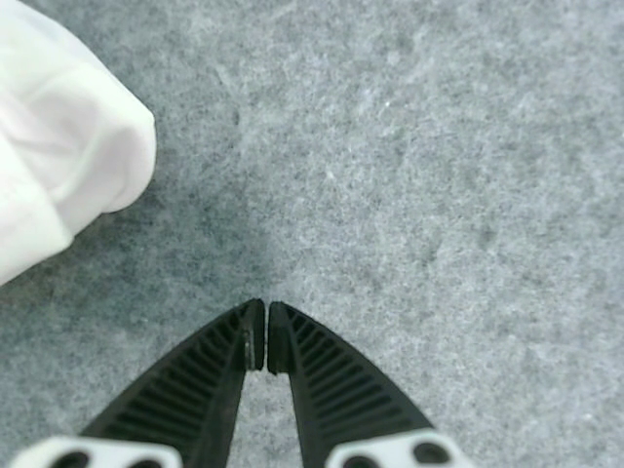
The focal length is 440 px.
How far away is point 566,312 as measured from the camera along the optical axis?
5.27 inches

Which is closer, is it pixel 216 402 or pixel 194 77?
pixel 216 402

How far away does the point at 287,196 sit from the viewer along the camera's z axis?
13.7 cm

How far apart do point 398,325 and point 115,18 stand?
12.8 cm

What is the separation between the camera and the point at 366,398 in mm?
89

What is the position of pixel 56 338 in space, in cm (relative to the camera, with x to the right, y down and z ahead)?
(-8.2, 3.6, 14.6)

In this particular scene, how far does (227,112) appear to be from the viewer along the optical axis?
0.137 metres

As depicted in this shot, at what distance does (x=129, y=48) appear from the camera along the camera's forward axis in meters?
0.136

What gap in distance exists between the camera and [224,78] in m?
0.136

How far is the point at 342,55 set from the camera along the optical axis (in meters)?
0.132

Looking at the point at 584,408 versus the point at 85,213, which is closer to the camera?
the point at 85,213

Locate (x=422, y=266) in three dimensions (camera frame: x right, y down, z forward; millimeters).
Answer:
(35, 11, 136)

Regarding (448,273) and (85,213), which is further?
(448,273)

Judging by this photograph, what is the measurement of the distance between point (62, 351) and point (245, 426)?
0.065 m

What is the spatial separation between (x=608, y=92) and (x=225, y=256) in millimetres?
124

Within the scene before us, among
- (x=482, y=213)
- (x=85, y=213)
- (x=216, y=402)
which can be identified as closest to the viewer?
(x=216, y=402)

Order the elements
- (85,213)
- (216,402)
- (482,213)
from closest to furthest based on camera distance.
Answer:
1. (216,402)
2. (85,213)
3. (482,213)

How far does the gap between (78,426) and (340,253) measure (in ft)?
0.342

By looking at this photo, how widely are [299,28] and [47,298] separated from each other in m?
0.117

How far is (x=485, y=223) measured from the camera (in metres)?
0.134

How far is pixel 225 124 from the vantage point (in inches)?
5.39

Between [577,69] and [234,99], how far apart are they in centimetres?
10.1

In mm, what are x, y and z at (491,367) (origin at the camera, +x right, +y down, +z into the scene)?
(57, 42, 137)
